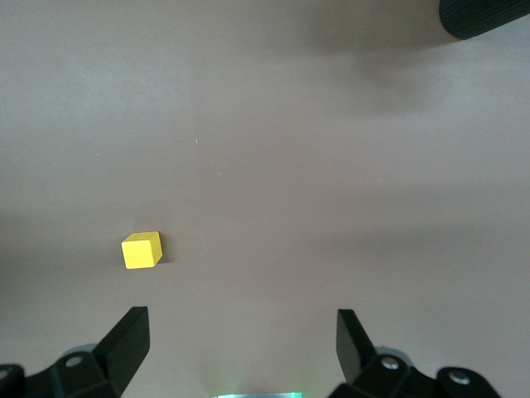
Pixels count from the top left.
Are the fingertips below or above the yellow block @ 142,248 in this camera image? Below.
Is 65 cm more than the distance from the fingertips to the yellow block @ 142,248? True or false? True.
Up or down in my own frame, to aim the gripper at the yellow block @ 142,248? Down.
